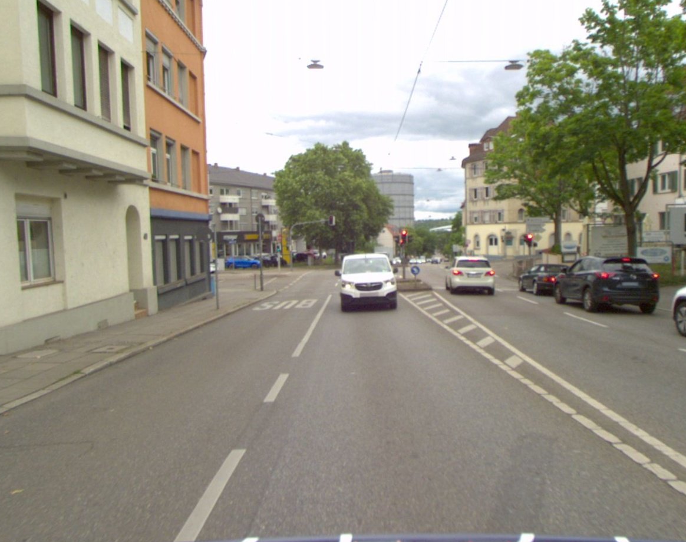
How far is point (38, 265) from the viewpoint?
39.1 feet

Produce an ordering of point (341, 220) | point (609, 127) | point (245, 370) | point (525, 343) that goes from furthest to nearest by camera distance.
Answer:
point (341, 220)
point (609, 127)
point (525, 343)
point (245, 370)

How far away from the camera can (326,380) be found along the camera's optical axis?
25.1 feet

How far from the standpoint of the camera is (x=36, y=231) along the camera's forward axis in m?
11.9

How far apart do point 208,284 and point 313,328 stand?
39.0 feet

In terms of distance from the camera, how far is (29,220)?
11123 millimetres

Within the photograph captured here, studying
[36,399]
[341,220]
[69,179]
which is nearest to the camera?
[36,399]

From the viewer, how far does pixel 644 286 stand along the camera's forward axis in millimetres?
14470

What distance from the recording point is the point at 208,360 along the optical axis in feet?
32.6

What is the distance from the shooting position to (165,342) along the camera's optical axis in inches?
472

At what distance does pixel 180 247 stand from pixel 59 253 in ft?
28.6

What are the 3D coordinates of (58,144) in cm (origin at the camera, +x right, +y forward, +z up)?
(-546, 1033, 242)

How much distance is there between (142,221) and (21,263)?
5.70 m

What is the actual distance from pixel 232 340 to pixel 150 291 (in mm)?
5594

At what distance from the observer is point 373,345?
10.6m

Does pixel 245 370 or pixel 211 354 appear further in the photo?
pixel 211 354

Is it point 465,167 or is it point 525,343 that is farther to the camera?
point 465,167

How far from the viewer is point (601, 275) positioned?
1496 centimetres

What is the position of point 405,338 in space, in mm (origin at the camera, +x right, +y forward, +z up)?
(1329, 11379, -1428)

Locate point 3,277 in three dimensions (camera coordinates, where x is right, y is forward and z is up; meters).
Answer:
(-6.25, 9.92, -0.13)

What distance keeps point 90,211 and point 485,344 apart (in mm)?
9843

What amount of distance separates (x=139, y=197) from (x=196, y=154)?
7489 millimetres

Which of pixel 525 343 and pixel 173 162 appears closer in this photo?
pixel 525 343
